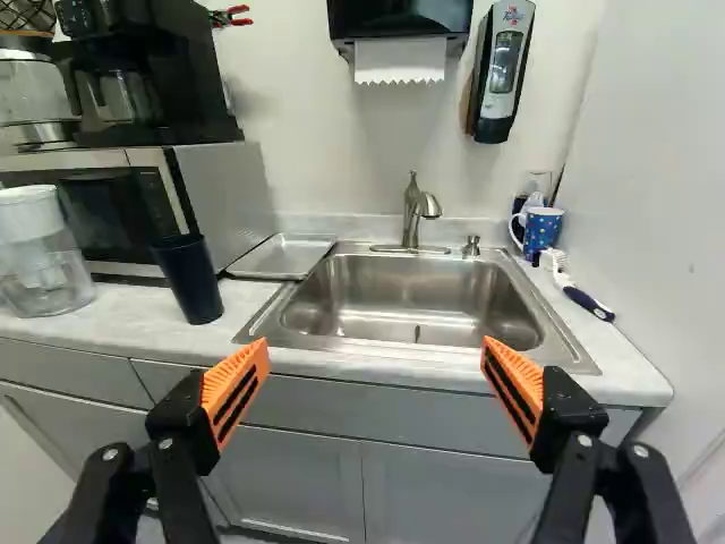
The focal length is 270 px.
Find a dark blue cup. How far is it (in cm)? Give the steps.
Position in the image: (189, 281)
Opposite edges: (175, 236), (204, 323)
Size in pixels = √((204 - 175)² + (323 - 236)²) = 92 px
True size ≈ 17.9 cm
Depth = focal length × true size / size in pixels = 270 × 17.9 / 92 = 52.5 cm
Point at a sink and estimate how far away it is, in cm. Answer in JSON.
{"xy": [415, 299], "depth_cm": 87.8}
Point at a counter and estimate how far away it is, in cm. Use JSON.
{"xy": [113, 325], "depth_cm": 54.3}
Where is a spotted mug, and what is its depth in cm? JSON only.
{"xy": [543, 229], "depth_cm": 72.9}
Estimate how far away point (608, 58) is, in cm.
57.8
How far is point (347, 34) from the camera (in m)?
0.548
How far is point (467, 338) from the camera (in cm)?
80.0
